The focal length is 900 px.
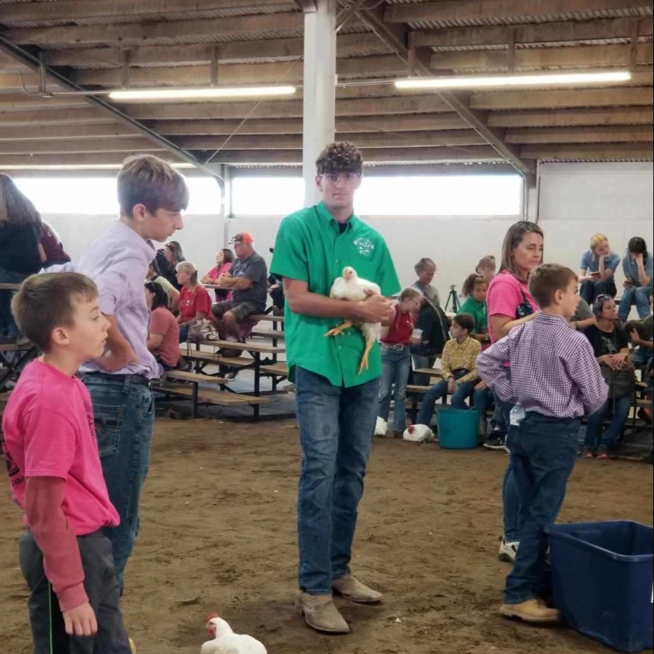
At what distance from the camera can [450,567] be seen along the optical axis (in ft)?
12.4

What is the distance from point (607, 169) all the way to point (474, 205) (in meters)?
4.24

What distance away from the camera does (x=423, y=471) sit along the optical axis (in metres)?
6.05

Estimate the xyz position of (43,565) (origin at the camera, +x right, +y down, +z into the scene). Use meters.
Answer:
(-0.57, 0.48, 1.80)

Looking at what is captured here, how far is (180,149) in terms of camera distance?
51.1 feet

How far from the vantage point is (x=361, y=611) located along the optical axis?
319cm

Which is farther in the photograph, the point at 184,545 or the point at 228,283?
the point at 228,283

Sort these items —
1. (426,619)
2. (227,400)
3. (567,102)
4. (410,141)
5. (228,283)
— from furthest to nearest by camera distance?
(410,141) > (567,102) > (228,283) > (227,400) > (426,619)

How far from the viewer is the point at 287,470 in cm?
595

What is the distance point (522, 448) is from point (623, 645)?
69cm

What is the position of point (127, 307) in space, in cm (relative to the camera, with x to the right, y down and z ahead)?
(-53, -5, 238)

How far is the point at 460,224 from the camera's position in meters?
14.9

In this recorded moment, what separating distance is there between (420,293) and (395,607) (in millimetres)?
4942

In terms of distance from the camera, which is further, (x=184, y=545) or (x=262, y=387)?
(x=262, y=387)

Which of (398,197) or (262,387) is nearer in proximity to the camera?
(262,387)

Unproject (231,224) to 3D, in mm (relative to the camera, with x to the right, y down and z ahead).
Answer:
(-1782, -1914, 16703)

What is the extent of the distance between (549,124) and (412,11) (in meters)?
3.54

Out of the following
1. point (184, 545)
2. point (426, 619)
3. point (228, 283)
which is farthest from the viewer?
point (228, 283)

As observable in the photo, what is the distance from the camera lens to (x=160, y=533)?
14.0ft

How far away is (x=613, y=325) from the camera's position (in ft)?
7.43

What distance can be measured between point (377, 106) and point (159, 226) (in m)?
11.2

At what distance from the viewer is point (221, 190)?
1692 cm

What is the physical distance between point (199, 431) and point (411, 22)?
5.36 m
